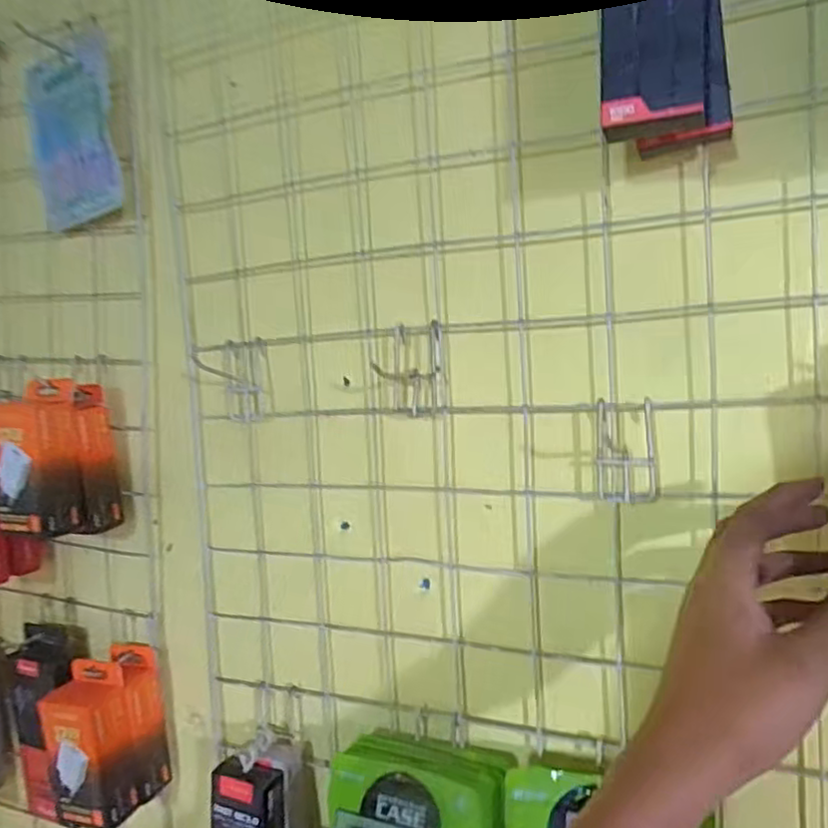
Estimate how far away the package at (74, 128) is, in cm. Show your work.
Edges: (61, 38), (83, 226)
True span ≈ 16.7 cm
Span in the image = √((83 - 61)² + (226 - 38)²) = 189 px
Focal length ≈ 670 px
Depth = focal length × true span / span in the image = 670 × 16.7 / 189 = 59.2 cm
